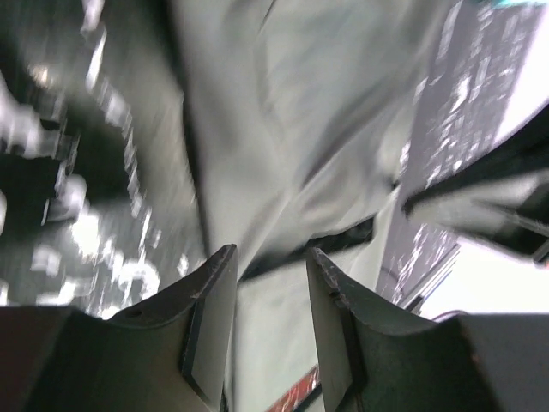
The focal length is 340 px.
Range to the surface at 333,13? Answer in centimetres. 19.6
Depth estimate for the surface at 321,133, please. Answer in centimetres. 23.4
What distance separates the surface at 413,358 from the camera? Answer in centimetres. 4.5
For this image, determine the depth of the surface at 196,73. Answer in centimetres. 15.1
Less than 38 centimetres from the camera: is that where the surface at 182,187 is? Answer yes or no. yes
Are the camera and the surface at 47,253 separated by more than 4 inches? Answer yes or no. yes
